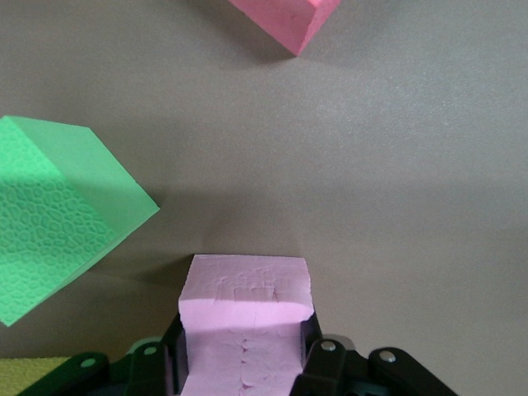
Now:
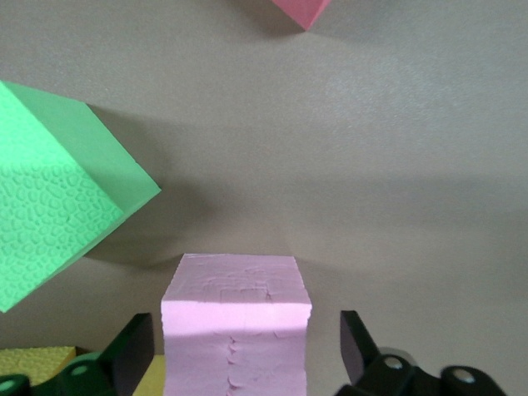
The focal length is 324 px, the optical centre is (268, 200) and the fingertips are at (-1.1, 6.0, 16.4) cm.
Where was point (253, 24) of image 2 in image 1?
[246, 51]
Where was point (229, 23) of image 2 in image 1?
[223, 51]
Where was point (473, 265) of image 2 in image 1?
[470, 282]
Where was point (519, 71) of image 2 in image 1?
[510, 90]
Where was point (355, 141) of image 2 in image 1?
[346, 160]
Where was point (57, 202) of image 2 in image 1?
[57, 225]
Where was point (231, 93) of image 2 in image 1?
[225, 116]
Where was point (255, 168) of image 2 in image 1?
[249, 187]
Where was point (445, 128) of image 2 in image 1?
[437, 147]
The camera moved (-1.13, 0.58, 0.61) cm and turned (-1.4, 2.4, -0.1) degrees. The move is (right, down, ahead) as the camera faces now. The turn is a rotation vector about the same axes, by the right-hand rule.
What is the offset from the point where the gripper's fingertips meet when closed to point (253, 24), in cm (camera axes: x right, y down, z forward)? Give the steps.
Match in image 1: (246, 51)
Lens distortion: small
Without the rotation = (246, 51) rotated by (1.4, -2.4, 0.1) degrees = (232, 41)
Disparity in x = 232 - 253 = -21 px
Pixels from centre = 232 - 268 = -36 px
Depth = (focal length · move right - pixels from centre · move ahead) / disparity = (324 · (-1.13) - (-36) · 0.61) / (-21) = (-366.12 - (-21.96)) / (-21) = -344.16 / (-21) = 16.4 cm
Right of the camera = (x - centre x) · depth / focal length = (253 - 268) · 16.4 / 324 = -0.8 cm
Down from the camera = (y - centre y) · depth / focal length = (24 - 200) · 16.4 / 324 = -8.9 cm
From the fingertips = (right, down, depth) - fingertips = (-0.8, -8.9, 16.4) - (-1.1, 6.0, 16.4) = (0.3, -14.9, 0.0) cm
Would closing now pinch that exact spot? no
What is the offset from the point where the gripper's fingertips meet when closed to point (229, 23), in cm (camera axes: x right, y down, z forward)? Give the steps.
Match in image 1: (223, 51)
Lens distortion: small
Without the rotation = (223, 51) rotated by (1.4, -2.4, 0.1) degrees = (209, 40)
Disparity in x = 209 - 229 = -20 px
Pixels from centre = 209 - 268 = -59 px
Depth = (focal length · move right - pixels from centre · move ahead) / disparity = (324 · (-1.13) - (-59) · 0.61) / (-20) = (-366.12 - (-35.99)) / (-20) = -330.13 / (-20) = 16.5 cm
Right of the camera ≈ -2.0 cm
Down from the camera ≈ -9.2 cm
From the fingertips = (right, down, depth) - fingertips = (-2.0, -9.2, 16.5) - (-1.1, 6.0, 16.4) = (-0.9, -15.2, 0.1) cm
Would closing now pinch that exact spot? no
